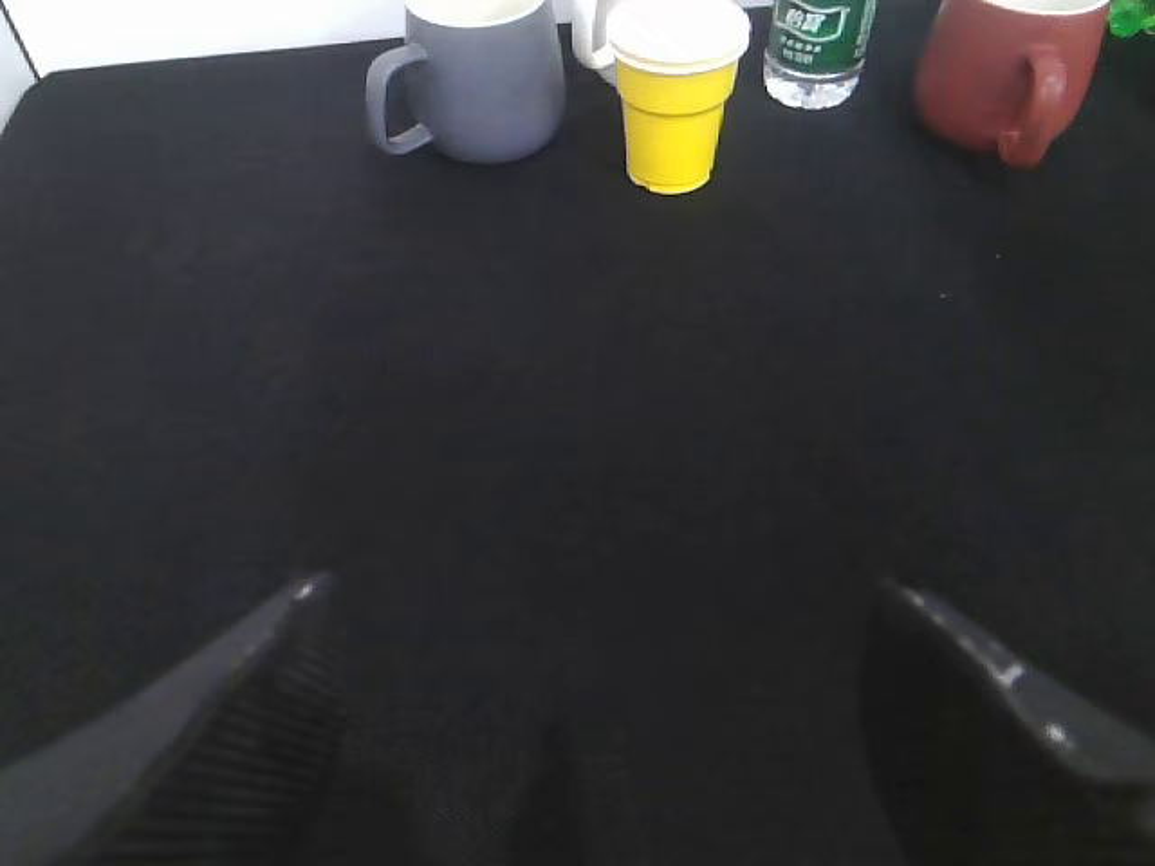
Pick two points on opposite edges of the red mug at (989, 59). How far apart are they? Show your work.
Real size ≈ 8.5 cm
Opposite edges: (928, 39), (1085, 91)
Size in the image = √((1085 - 928)² + (91 - 39)²) = 165 px
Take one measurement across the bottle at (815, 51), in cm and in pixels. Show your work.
Real size ≈ 5.5 cm
Opposite edges: (768, 45), (863, 57)
Size in the image = √((863 - 768)² + (57 - 45)²) = 96 px
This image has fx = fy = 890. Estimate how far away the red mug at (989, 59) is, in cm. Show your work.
Distance = focal length × real size / size in the image = 890 × 8.5 / 165 = 45.8 cm
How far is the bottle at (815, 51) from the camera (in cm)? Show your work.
Distance = focal length × real size / size in the image = 890 × 5.5 / 96 = 51.0 cm
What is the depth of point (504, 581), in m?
0.319
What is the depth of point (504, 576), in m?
0.321
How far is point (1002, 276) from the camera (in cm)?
42.5
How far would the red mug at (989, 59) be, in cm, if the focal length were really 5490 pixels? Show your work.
Distance = focal length × real size / size in the image = 5490 × 8.5 / 165 = 282.8 cm
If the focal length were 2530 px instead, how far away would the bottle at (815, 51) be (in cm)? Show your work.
Distance = focal length × real size / size in the image = 2530 × 5.5 / 96 = 144.9 cm
